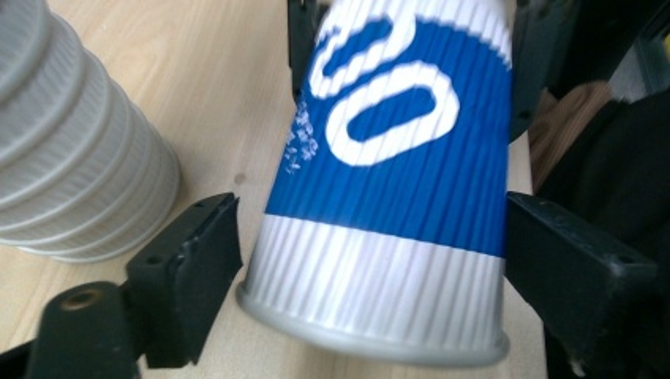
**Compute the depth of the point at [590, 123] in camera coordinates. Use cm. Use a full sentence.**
The point at [590, 123] has a depth from the camera of 25.0 cm.

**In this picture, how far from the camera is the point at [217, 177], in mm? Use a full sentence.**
The depth of the point at [217, 177] is 183 mm.

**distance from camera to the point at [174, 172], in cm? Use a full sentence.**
Relative to the camera, the point at [174, 172] sits at a depth of 17.7 cm.

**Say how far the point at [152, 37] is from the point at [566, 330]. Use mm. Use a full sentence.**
The point at [566, 330] lies at a distance from the point at [152, 37] of about 269 mm.

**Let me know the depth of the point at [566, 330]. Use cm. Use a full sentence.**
From the lens, the point at [566, 330] is about 7.1 cm away.

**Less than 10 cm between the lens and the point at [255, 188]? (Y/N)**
N

